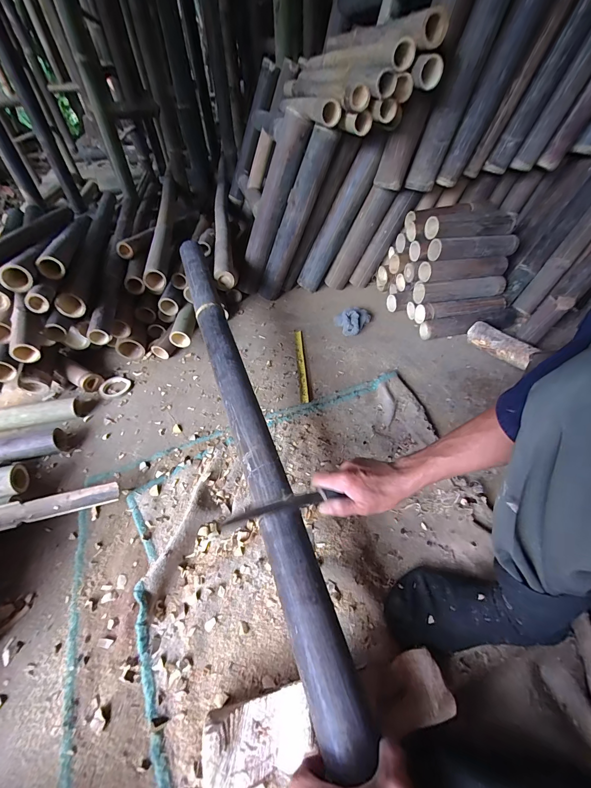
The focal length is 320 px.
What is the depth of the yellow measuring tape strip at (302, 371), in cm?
89.3
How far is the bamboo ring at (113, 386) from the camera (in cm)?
84.1
